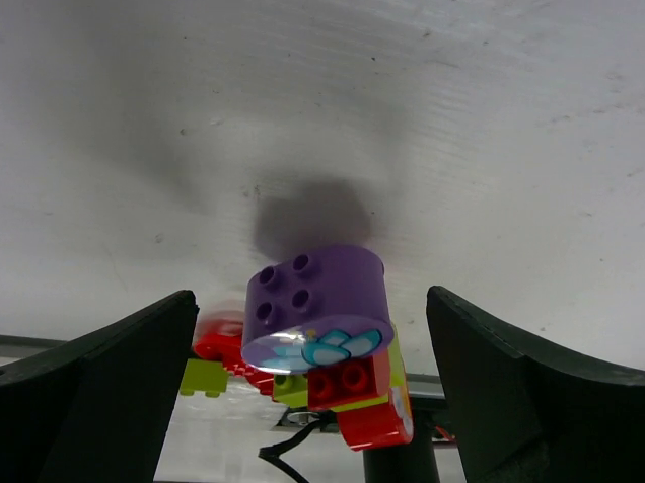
1. I need to know which is nearer the camera, the tabletop @ (x=404, y=121) or the spot at (x=513, y=193).
tabletop @ (x=404, y=121)
2. depth from camera for the purple round brick @ (x=314, y=303)
In cm, please. Number only.
14.4
3. Camera distance of the spot at (x=549, y=361)? In cm, please. Number only.
7.6
4. Going by depth from the camera, is the spot at (x=489, y=415) the nearer one relative to the spot at (x=196, y=91)?
Yes.
5. Verify: the spot at (x=63, y=380) has smaller depth from the camera than the spot at (x=354, y=70).
Yes.
6. Camera-to-spot at (x=493, y=263) range? In cm, please. Number only.
20.0
7. Measure the straight-line distance from the tabletop @ (x=404, y=121) to the purple round brick @ (x=314, y=303). In cm, please. Number only.
7.0
8. Work out how far the spot at (x=549, y=361) is from the spot at (x=513, y=193). In cm, please. Number only.
10.2
